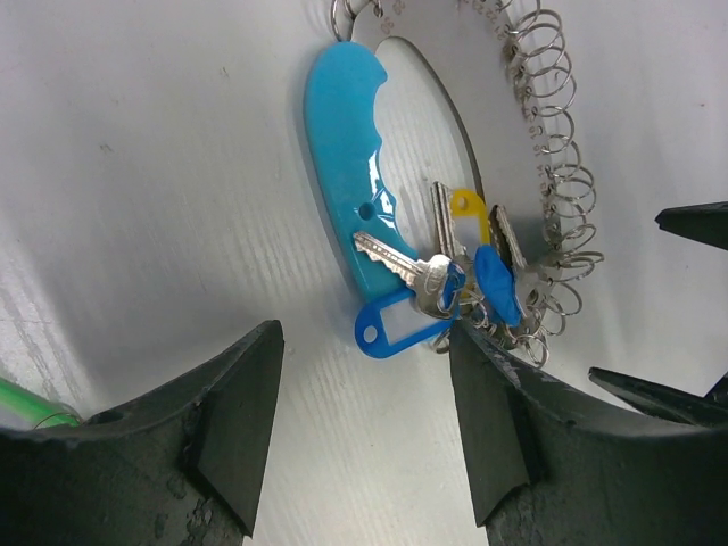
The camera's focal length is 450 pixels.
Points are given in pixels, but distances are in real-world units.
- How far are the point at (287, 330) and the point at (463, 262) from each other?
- 7.7 cm
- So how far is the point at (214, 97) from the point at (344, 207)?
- 5.5 cm
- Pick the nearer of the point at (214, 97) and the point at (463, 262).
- The point at (214, 97)
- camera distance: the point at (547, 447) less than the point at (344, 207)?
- Yep
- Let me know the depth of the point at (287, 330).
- 15.7 cm
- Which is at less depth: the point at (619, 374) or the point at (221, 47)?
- The point at (221, 47)
